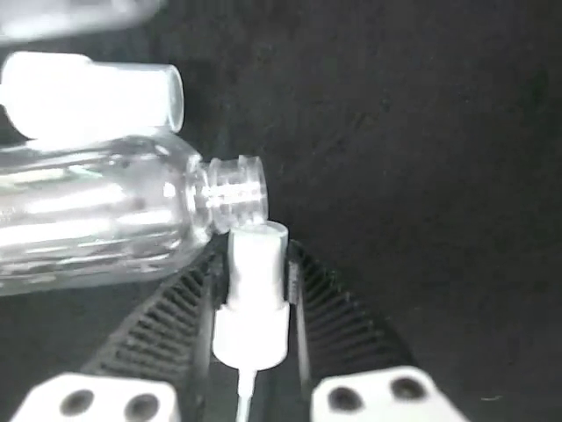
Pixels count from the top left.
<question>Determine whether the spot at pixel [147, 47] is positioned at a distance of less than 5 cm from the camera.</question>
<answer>No.</answer>
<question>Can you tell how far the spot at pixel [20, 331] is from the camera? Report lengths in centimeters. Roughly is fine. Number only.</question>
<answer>14</answer>
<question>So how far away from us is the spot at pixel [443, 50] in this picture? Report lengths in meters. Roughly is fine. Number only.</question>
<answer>0.11</answer>
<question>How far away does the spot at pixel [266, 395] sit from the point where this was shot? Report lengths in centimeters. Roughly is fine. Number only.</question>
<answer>15</answer>
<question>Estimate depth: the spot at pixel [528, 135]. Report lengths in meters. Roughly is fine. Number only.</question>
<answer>0.12</answer>
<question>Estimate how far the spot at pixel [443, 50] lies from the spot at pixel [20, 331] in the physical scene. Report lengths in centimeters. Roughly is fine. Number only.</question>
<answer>17</answer>
